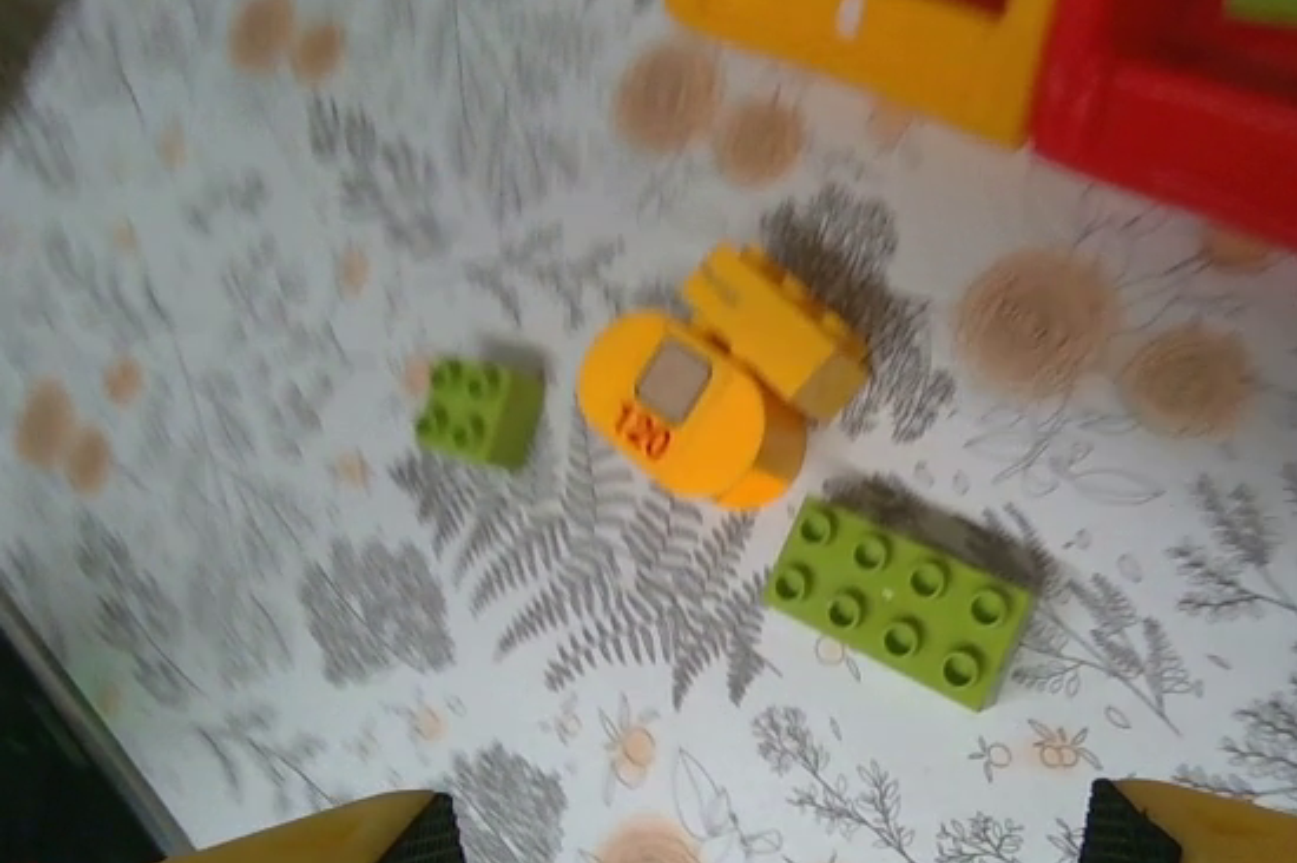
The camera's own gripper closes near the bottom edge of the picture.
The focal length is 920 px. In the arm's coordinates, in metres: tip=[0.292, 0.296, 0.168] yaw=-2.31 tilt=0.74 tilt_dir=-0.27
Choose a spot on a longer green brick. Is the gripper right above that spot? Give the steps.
Longer green brick: at (899, 593)
Spot straight below the gripper: (1001, 727)
Offset right in the picture ≈ -0.020 m
Offset up in the picture ≈ 0.033 m
Picture right, in the arm's axes = (cos(yaw), sin(yaw)) = (cos(-2.31), sin(-2.31)) = (-0.674, -0.739)
Picture up, in the arm's axes = (-sin(yaw), cos(yaw)) = (0.739, -0.674)
Move = offset right · picture right + offset up · picture up = -0.020 · (-0.674, -0.739) + 0.033 · (0.739, -0.674) = (0.038, -0.007) m
New position = tip + move = (0.292, 0.296) + (0.038, -0.007) = (0.330, 0.289) m
Length of the move = √(0.038² + (-0.007)²) = 0.039 m
Lined up (within 0.02 m)? 0.039 ≥ 0.02, so no
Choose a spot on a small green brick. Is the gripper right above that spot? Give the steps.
Small green brick: at (479, 411)
Spot straight below the gripper: (1001, 727)
Offset right in the picture ≈ -0.152 m
Offset up in the picture ≈ 0.097 m
Picture right, in the arm's axes = (cos(yaw), sin(yaw)) = (cos(-2.31), sin(-2.31)) = (-0.674, -0.739)
Picture up, in the arm's axes = (-sin(yaw), cos(yaw)) = (0.739, -0.674)
Move = offset right · picture right + offset up · picture up = -0.152 · (-0.674, -0.739) + 0.097 · (0.739, -0.674) = (0.174, 0.047) m
New position = tip + move = (0.292, 0.296) + (0.174, 0.047) = (0.466, 0.343) m
Length of the move = √(0.174² + 0.047²) = 0.180 m
Lined up (within 0.02 m)? 0.180 ≥ 0.02, so no
